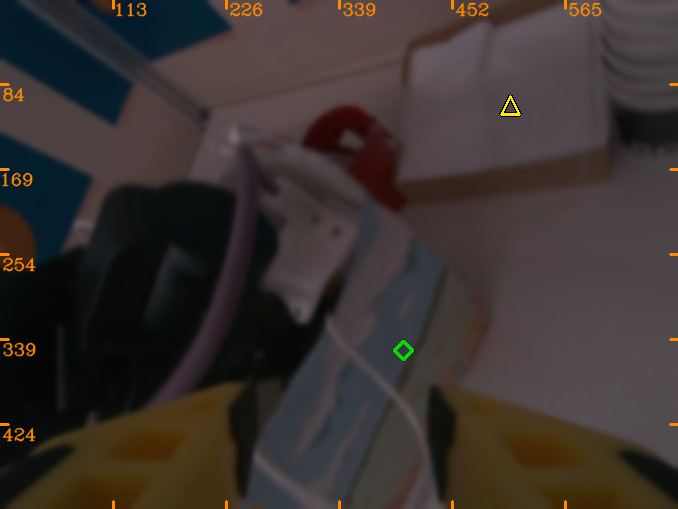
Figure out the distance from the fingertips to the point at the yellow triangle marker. Around 42.3 cm
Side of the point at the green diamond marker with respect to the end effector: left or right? Right
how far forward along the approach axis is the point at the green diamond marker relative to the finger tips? Around 14.6 cm
